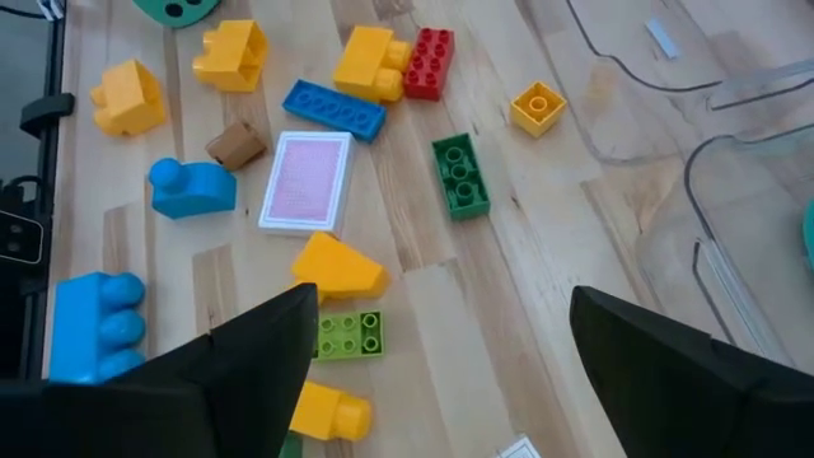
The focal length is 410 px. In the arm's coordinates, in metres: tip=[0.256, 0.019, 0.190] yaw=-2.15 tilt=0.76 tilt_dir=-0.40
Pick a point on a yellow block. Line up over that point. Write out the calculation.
Yellow block: at (374, 61)
Spot straight below the gripper: (468, 362)
Error right in the image ≈ -0.069 m
Error up in the image ≈ 0.252 m
Image right, in the arm's axes = (cos(yaw), sin(yaw)) = (cos(-2.15), sin(-2.15)) = (-0.547, -0.837)
Image up, in the arm's axes = (-sin(yaw), cos(yaw)) = (0.837, -0.547)
Move = error right · image right + error up · image up = -0.069 · (-0.547, -0.837) + 0.252 · (0.837, -0.547) = (0.249, -0.080) m
Target = tip + move = (0.256, 0.019) + (0.249, -0.080) = (0.505, -0.061) m
Distance to move = √(0.249² + (-0.080)²) = 0.262 m
Lined up before moving (within 0.02 m)? 0.262 ≥ 0.02, so no
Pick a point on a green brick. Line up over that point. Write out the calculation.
Green brick: at (467, 204)
Spot straight below the gripper: (468, 362)
Error right in the image ≈ 0.005 m
Error up in the image ≈ 0.118 m
Image right, in the arm's axes = (cos(yaw), sin(yaw)) = (cos(-2.15), sin(-2.15)) = (-0.547, -0.837)
Image up, in the arm's axes = (-sin(yaw), cos(yaw)) = (0.837, -0.547)
Move = error right · image right + error up · image up = 0.005 · (-0.547, -0.837) + 0.118 · (0.837, -0.547) = (0.096, -0.069) m
Target = tip + move = (0.256, 0.019) + (0.096, -0.069) = (0.352, -0.050) m
Distance to move = √(0.096² + (-0.069)²) = 0.118 m
Lined up before moving (within 0.02 m)? 0.118 ≥ 0.02, so no
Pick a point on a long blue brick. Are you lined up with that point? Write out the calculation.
Long blue brick: at (314, 102)
Spot straight below the gripper: (468, 362)
Error right in the image ≈ -0.130 m
Error up in the image ≈ 0.230 m
Image right, in the arm's axes = (cos(yaw), sin(yaw)) = (cos(-2.15), sin(-2.15)) = (-0.547, -0.837)
Image up, in the arm's axes = (-sin(yaw), cos(yaw)) = (0.837, -0.547)
Move = error right · image right + error up · image up = -0.130 · (-0.547, -0.837) + 0.230 · (0.837, -0.547) = (0.264, -0.017) m
Target = tip + move = (0.256, 0.019) + (0.264, -0.017) = (0.520, 0.002) m
Distance to move = √(0.264² + (-0.017)²) = 0.265 m
Lined up (within 0.02 m)? 0.265 ≥ 0.02, so no
